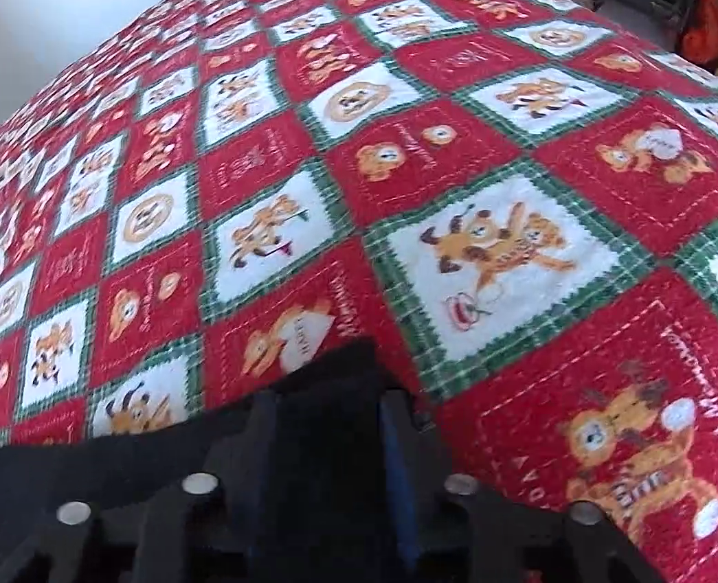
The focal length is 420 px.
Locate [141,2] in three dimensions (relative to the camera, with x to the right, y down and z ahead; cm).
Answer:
(-97.6, -136.2, 144.5)

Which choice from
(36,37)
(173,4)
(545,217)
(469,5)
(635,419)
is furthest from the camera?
(36,37)

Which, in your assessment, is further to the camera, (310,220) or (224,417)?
(310,220)

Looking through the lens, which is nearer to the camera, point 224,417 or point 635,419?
point 635,419

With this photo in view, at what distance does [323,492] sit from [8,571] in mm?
110

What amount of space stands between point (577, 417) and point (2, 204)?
0.71 meters

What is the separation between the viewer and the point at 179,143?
0.33 meters

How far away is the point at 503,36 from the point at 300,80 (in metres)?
0.17

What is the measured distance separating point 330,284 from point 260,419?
8.5 centimetres

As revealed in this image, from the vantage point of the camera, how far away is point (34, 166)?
18.66 inches

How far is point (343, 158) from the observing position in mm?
235

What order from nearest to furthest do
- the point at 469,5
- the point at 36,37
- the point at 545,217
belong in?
the point at 545,217 → the point at 469,5 → the point at 36,37

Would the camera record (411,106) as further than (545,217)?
Yes

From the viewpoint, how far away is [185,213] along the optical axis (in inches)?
10.46

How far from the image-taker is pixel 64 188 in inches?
14.64

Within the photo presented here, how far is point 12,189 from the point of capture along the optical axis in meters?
0.48

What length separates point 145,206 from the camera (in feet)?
0.95

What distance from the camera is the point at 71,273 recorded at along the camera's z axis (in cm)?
27.6

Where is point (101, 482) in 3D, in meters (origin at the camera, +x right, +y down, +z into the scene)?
(-0.118, 0.090, 0.156)

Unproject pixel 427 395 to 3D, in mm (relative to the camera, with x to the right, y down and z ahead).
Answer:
(23, 33, 134)

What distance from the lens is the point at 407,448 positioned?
92mm

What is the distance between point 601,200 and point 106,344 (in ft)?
0.87

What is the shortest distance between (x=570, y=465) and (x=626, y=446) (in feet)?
0.06
